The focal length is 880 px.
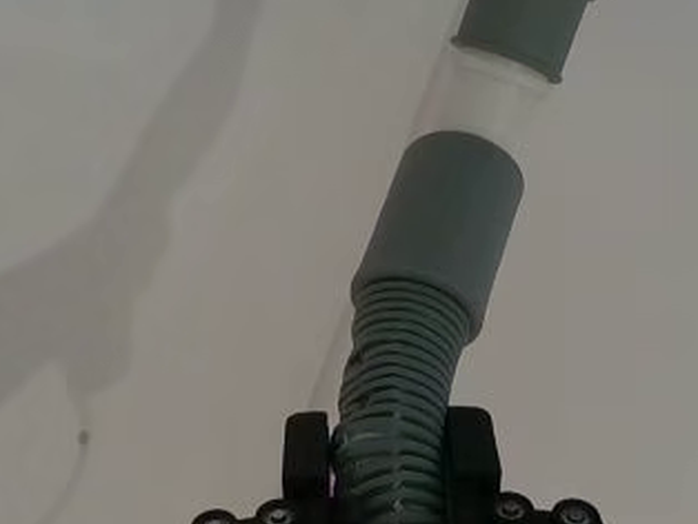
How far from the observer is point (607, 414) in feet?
1.214

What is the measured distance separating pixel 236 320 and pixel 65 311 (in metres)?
0.077

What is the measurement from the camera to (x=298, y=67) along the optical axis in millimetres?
312

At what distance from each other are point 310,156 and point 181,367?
93 mm

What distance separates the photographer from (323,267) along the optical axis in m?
0.349

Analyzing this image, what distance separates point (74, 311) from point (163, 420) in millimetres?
58

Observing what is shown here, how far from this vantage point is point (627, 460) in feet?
1.224

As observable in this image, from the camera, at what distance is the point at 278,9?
298 mm

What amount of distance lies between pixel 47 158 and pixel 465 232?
0.119 metres

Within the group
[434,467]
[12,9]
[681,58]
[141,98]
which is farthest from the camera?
[681,58]

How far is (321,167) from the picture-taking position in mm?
334

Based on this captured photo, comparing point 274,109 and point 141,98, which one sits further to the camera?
point 274,109

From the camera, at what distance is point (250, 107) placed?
0.968ft

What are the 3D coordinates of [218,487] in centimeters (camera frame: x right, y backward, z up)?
(-4.9, -32.2, -8.5)

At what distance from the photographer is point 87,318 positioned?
0.834 ft

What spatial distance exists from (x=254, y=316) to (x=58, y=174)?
10.3 centimetres

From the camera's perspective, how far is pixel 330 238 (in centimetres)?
35.0

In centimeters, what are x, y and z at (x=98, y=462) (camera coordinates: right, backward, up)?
(-7.8, -26.8, -6.3)

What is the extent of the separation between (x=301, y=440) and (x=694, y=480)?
0.910ft

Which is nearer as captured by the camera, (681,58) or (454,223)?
(454,223)

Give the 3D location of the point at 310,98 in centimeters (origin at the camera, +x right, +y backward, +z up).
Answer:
(-1.4, -32.1, 5.8)

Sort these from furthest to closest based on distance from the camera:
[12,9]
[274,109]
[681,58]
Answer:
[681,58]
[274,109]
[12,9]
